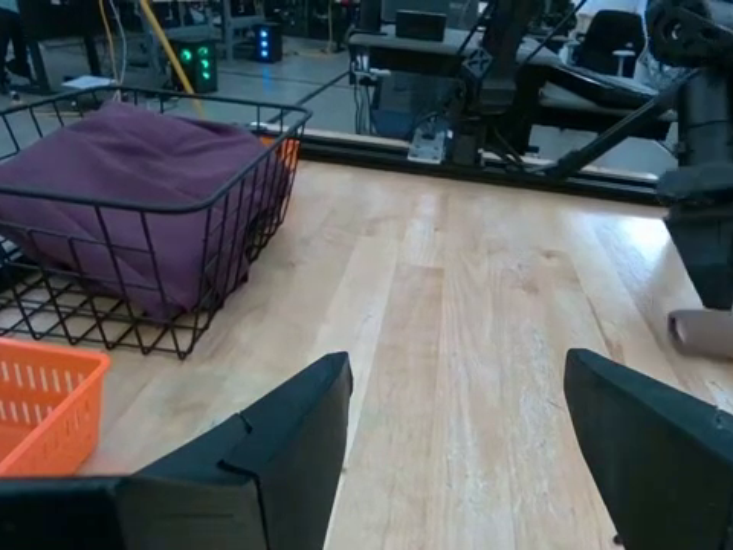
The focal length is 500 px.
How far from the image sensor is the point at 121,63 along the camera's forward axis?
145.89 inches

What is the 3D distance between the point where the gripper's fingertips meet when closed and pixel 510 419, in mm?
232

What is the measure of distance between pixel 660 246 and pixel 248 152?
480mm

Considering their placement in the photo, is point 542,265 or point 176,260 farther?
point 542,265

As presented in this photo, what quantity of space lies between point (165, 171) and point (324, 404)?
0.398 meters

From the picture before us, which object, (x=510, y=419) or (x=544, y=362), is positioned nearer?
(x=510, y=419)

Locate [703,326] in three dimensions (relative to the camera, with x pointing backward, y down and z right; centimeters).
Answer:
(-37.6, 4.2, 27.5)

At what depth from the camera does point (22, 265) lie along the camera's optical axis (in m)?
0.397

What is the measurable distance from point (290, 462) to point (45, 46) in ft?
15.704

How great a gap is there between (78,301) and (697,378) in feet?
1.586

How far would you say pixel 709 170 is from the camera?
34.2cm

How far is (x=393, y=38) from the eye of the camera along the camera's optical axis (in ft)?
3.426

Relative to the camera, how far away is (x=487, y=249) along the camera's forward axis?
0.532 meters

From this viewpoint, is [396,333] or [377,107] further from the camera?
[377,107]

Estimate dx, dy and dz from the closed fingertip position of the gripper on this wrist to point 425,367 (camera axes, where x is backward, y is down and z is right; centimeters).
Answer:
(-25.0, 4.7, 2.3)

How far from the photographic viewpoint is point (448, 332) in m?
0.397

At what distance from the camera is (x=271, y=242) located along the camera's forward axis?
0.518 metres

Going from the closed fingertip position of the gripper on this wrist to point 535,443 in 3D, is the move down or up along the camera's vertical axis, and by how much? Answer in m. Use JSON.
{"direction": "down", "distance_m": 0.085}

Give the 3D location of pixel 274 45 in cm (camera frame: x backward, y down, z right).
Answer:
(-497.6, -226.4, -89.6)

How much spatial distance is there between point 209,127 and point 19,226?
20.5 centimetres

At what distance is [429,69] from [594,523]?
99.9 centimetres

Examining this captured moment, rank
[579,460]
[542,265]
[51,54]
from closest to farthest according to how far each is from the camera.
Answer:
[579,460] < [542,265] < [51,54]

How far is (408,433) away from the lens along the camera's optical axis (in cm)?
30.3

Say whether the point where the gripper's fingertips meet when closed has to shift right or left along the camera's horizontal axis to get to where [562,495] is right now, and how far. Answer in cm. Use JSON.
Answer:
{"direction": "right", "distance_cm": 9.0}

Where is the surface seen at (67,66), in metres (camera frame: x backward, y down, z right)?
(-3.870, -1.544, -2.196)

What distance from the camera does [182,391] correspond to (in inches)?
12.91

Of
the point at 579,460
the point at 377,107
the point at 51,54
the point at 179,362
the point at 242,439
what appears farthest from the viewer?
the point at 51,54
